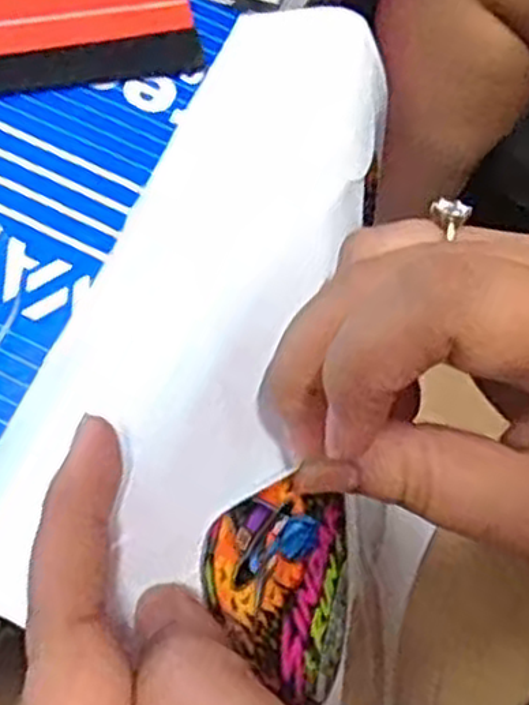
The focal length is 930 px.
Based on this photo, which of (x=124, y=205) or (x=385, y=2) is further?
(x=385, y=2)

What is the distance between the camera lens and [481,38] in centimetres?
62.6

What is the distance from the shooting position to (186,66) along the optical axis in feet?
1.05

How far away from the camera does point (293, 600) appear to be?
0.717 feet

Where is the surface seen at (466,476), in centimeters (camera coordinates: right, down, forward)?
(4.5, 2.7, 21.1)

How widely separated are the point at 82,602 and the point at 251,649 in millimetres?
43

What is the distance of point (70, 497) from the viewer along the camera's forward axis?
0.620 feet

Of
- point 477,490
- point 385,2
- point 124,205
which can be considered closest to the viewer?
point 477,490

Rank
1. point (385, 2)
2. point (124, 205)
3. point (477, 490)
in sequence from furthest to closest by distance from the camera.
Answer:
1. point (385, 2)
2. point (124, 205)
3. point (477, 490)

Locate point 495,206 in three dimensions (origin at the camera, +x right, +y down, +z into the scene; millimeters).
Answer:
(194, -123, 782)

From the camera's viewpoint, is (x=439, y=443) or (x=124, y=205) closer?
(x=439, y=443)

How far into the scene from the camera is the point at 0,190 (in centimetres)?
29.9

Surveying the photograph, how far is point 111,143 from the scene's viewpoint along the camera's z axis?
30.9 cm

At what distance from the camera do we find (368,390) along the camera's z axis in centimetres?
18.3

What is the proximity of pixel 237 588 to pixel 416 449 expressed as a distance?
0.165ft

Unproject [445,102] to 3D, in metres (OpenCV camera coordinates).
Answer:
(0.131, -0.182, 0.669)

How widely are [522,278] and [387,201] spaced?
22.57 inches

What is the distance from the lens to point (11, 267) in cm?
28.9

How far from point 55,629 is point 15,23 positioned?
0.742 ft

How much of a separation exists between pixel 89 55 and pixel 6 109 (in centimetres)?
3.5

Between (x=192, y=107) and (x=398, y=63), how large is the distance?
0.39 m

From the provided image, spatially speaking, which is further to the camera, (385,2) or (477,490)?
(385,2)

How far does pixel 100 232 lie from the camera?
0.30m
